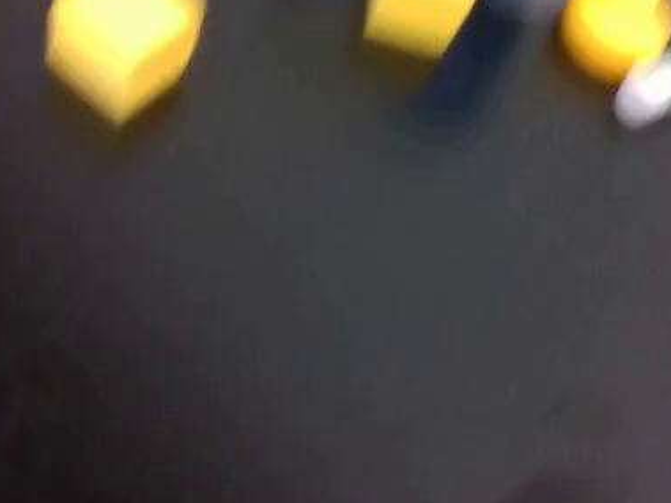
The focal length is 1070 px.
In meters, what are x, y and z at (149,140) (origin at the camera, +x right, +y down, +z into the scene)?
(-0.064, -0.038, 0.375)

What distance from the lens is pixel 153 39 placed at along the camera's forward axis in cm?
37.0

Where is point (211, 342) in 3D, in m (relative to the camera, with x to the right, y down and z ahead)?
(-0.040, 0.030, 0.351)

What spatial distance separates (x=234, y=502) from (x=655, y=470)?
0.16 metres

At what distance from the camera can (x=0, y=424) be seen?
1.054 ft

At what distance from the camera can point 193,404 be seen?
0.34 meters

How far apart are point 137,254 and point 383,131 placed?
10.8 centimetres

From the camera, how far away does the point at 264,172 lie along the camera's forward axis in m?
0.38

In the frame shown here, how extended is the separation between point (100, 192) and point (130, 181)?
1.1 centimetres

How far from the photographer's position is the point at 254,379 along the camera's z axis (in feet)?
1.15

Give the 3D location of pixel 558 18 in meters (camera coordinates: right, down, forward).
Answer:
(0.097, -0.102, 0.463)

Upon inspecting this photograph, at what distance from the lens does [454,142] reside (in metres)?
0.41

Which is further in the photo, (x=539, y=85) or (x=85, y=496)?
(x=539, y=85)

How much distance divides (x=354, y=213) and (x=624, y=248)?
112 mm

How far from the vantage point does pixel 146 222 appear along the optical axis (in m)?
0.36

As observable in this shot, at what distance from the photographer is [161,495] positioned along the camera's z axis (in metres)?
0.33

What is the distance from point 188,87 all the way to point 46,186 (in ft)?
0.21

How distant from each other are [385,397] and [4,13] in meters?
0.19

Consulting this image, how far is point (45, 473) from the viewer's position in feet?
1.05
